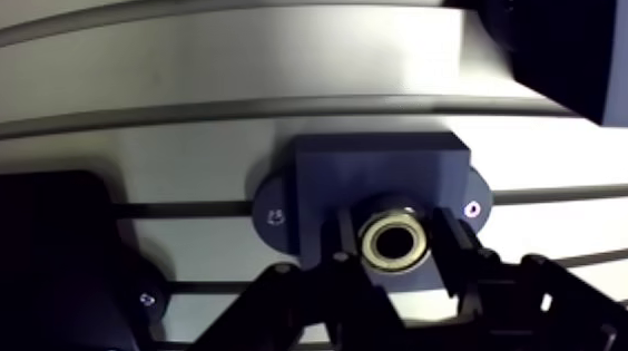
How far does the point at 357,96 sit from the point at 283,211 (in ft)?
0.209

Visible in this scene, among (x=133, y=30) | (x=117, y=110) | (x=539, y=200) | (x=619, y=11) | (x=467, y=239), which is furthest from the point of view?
(x=539, y=200)

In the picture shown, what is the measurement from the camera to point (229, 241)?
218 millimetres

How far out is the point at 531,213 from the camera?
0.709ft

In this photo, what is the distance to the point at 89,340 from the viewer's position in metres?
0.235

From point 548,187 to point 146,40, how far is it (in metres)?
0.223

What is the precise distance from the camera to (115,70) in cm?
17.8

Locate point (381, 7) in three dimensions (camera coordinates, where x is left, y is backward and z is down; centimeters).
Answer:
(-2.9, -17.2, -7.2)

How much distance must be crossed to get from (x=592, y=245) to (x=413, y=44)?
17.6cm

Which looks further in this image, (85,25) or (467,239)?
(85,25)

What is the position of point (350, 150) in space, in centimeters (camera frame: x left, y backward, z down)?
(-1.5, -17.4, -1.0)

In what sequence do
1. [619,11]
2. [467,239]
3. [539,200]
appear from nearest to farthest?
1. [619,11]
2. [467,239]
3. [539,200]

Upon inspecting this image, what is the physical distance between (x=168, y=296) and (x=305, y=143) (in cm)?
12.0

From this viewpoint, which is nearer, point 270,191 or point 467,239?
point 467,239

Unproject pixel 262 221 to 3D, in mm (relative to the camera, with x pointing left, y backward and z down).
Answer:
(25, -202, 22)

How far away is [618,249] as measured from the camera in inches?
9.11

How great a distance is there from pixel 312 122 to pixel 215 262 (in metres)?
0.093

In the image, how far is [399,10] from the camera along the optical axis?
17.2 centimetres

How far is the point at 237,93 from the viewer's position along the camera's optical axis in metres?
0.185

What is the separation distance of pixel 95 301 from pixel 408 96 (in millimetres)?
208

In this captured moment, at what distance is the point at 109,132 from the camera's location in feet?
0.628

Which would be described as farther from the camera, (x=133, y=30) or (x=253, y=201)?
(x=253, y=201)

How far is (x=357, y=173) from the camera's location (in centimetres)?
17.7
